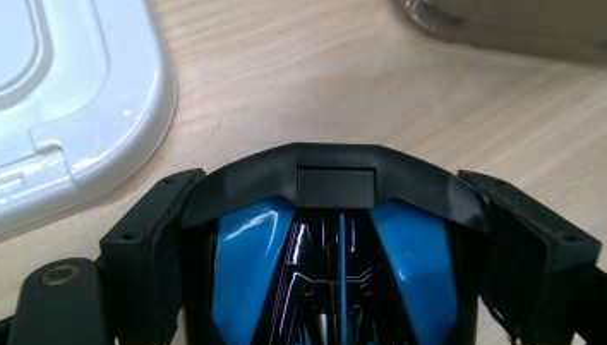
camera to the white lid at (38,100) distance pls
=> 12.5 cm
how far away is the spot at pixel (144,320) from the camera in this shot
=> 6.7 cm
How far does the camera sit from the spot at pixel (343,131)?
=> 13.6 cm
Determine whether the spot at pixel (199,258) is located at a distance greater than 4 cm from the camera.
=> yep
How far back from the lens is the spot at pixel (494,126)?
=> 14.3 cm
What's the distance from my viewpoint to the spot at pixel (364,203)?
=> 7.4 cm
